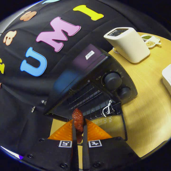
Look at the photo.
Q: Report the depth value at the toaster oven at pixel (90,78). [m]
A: That's 0.156 m.
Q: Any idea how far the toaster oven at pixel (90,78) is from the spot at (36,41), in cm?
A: approx 75.7 cm
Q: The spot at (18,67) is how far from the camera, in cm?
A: 62.2 cm from the camera.
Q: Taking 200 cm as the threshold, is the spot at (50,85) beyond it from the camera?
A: no
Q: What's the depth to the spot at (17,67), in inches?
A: Looks like 24.3 in.
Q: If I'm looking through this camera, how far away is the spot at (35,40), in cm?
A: The spot at (35,40) sits about 50.9 cm away.
